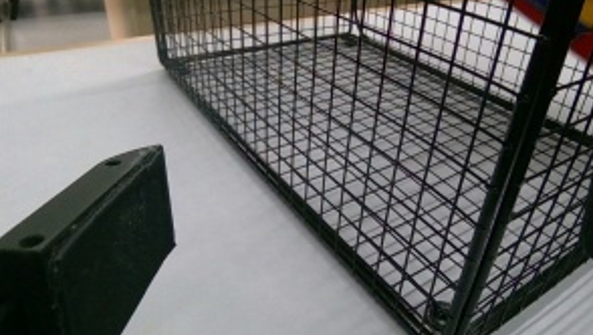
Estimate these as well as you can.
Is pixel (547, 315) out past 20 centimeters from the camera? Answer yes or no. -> no
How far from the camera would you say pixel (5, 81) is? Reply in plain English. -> Estimated at 32.8 centimeters.
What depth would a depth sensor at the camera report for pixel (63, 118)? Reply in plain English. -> It's about 28.3 centimeters away.
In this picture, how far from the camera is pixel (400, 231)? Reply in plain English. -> Roughly 20.4 centimeters from the viewpoint.
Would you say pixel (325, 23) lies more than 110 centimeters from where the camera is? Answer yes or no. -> no
